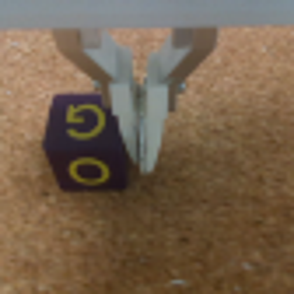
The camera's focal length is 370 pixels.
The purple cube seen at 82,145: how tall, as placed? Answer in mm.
38 millimeters
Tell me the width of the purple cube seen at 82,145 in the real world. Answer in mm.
33 millimeters
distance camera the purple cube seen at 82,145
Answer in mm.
157 millimeters
